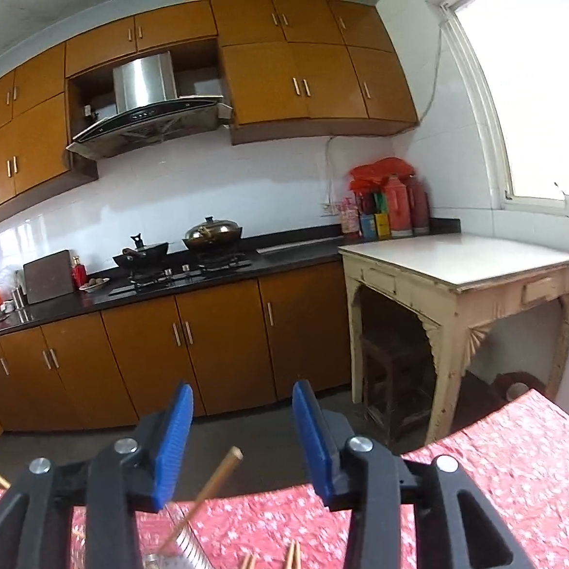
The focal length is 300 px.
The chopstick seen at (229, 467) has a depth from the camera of 18.9 cm.
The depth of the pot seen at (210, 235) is 139.5 cm.
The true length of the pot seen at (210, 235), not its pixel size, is 28.9 cm.
